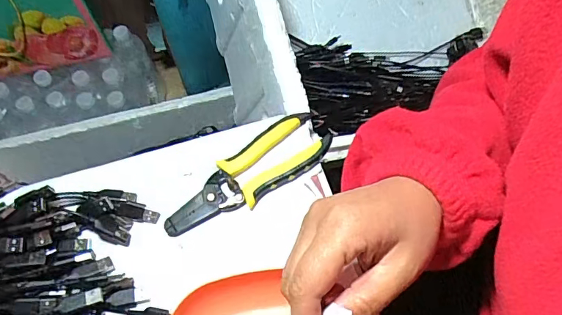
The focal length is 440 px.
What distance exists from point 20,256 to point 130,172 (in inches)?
4.82

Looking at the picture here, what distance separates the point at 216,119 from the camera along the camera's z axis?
86.9cm

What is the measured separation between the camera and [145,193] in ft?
1.504

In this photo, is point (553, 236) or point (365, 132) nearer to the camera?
point (553, 236)

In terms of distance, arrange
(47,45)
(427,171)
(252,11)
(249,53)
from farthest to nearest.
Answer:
(47,45) > (249,53) > (252,11) > (427,171)

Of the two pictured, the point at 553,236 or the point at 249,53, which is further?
the point at 249,53

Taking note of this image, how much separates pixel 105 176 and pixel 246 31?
0.240 meters

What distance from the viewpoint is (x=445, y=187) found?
28.0 centimetres

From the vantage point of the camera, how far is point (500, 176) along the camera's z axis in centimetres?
28.0

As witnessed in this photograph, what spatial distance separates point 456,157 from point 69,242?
33.3 cm

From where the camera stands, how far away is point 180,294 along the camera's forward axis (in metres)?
0.527

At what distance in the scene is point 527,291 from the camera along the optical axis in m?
0.258

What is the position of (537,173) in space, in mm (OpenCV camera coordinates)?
(142, 9, 246)

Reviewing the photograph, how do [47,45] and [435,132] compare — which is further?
[47,45]

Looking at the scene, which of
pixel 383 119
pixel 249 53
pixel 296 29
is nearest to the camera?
pixel 383 119

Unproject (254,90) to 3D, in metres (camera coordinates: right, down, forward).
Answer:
(-0.034, -0.086, 0.566)

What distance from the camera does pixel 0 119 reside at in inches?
33.12

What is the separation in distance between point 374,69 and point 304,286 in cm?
44.8

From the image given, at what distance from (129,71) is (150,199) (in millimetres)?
512

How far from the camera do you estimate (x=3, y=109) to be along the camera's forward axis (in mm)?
829

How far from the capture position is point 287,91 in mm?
469

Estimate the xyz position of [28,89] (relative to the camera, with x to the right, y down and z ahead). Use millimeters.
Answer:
(-489, -133, 861)
